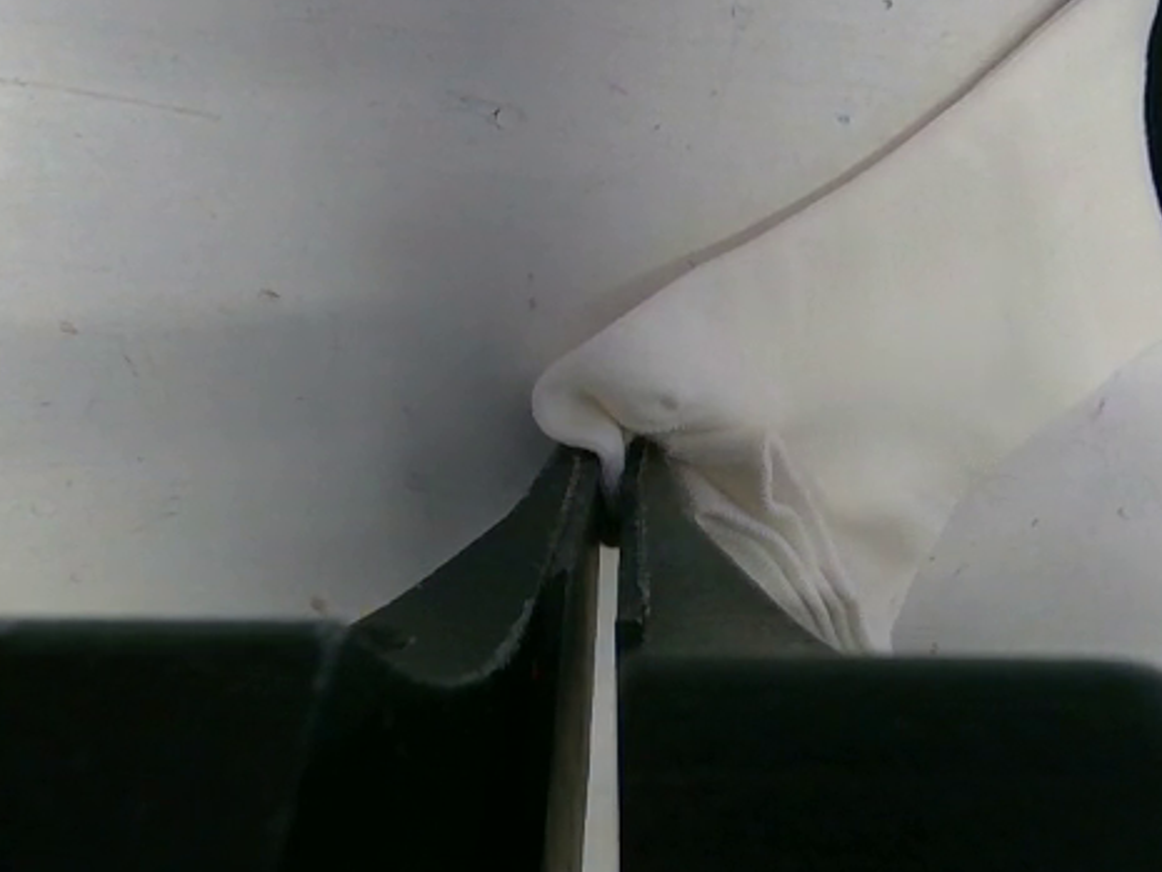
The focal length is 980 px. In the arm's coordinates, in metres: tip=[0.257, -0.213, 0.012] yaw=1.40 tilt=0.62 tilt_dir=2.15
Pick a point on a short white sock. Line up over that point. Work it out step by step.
Short white sock: at (835, 376)
Where the gripper would land: (601, 443)
Gap right in the picture ≈ 0.042 m
Gap up in the picture ≈ 0.004 m
Picture right, in the arm's axes = (cos(yaw), sin(yaw)) = (cos(1.40), sin(1.40)) = (0.170, 0.985)
Picture up, in the arm's axes = (-sin(yaw), cos(yaw)) = (-0.985, 0.170)
Move = gap right * picture right + gap up * picture up = 0.042 * (0.170, 0.985) + 0.004 * (-0.985, 0.170) = (0.003, 0.042) m
New position = tip + move = (0.257, -0.213) + (0.003, 0.042) = (0.260, -0.171) m
Distance to move = sqrt(0.003^2 + 0.042^2) = 0.042 m
Lined up already (within 0.02 m)? 0.042 >= 0.02, so no
